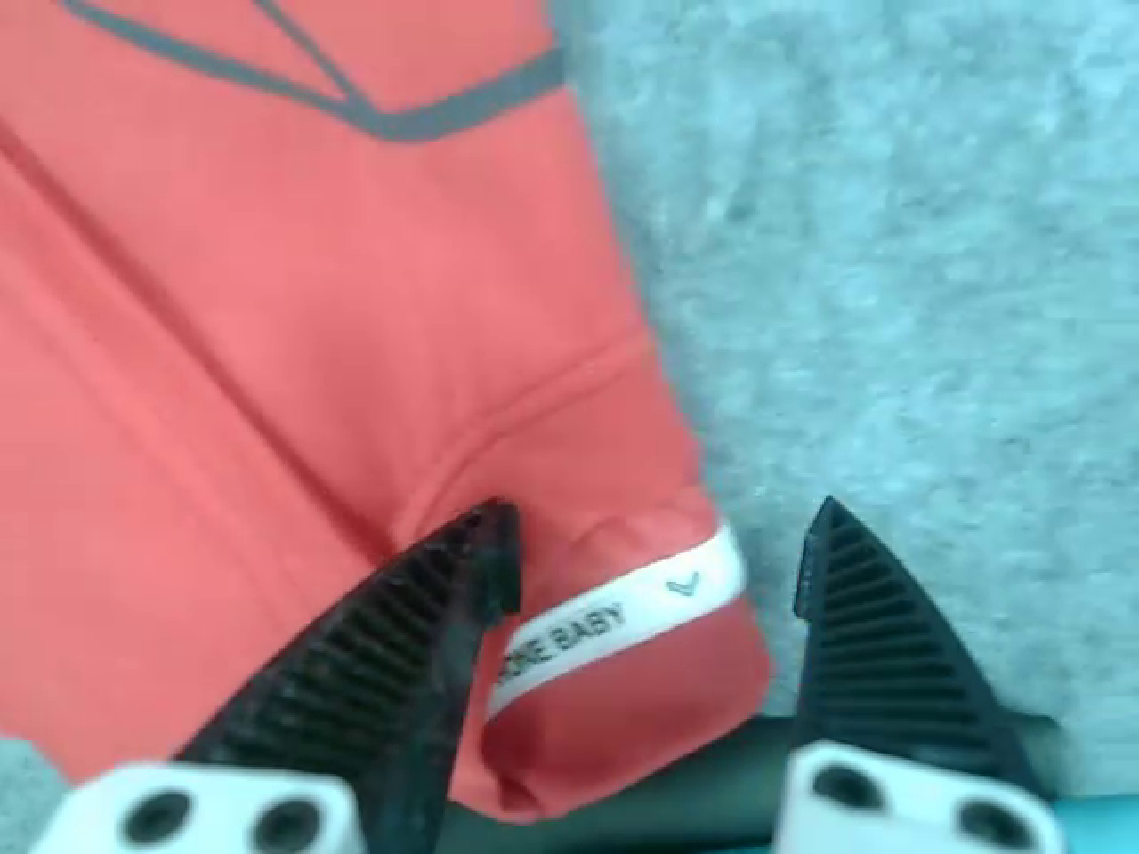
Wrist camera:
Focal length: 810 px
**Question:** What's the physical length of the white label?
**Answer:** 4.4cm.

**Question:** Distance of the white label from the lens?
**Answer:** 12.7cm.

